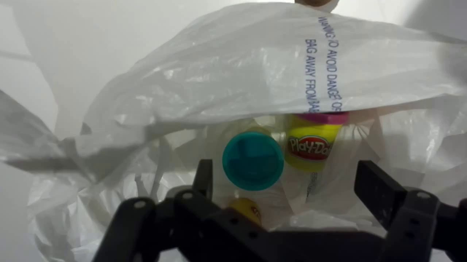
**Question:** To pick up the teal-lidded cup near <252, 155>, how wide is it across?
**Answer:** Around 53 millimeters.

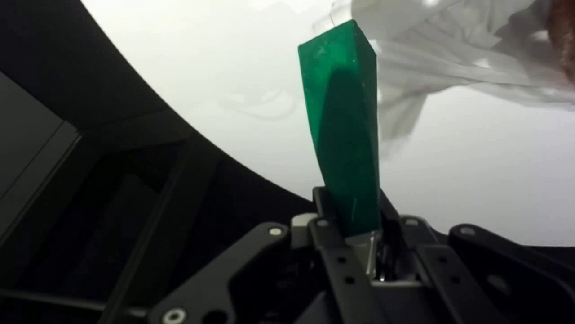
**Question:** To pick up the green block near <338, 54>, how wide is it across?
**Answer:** Around 29 millimeters.

